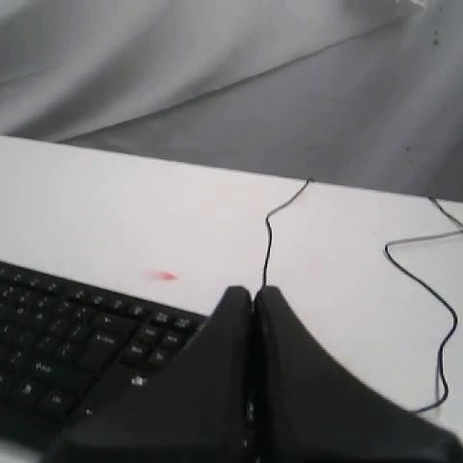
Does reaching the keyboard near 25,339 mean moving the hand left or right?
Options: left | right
left
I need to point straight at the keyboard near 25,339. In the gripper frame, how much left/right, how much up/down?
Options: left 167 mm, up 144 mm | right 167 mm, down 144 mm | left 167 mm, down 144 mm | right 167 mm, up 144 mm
left 167 mm, down 144 mm
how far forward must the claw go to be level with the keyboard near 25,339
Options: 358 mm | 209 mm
209 mm
